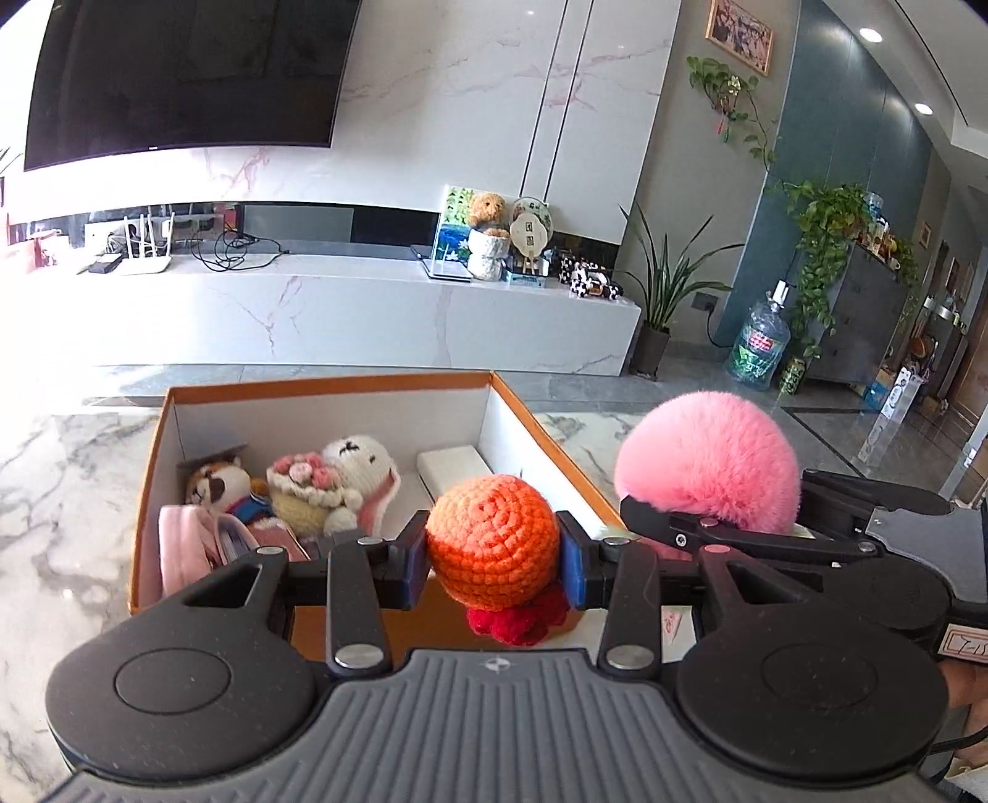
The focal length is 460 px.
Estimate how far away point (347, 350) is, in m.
1.43
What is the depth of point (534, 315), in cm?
157.4
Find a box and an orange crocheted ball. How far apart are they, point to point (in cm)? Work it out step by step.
Box: pixel (417, 414), depth ≈ 41.9 cm
Orange crocheted ball: pixel (492, 530), depth ≈ 12.2 cm
Offset across the image ≈ 7.7 cm
Depth offset = 41.9 − 12.2 = 29.7 cm
Distance = √(offset across the image² + depth offset²) = √(7.7² + 29.7²) = 30.7 cm
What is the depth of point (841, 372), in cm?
233.3
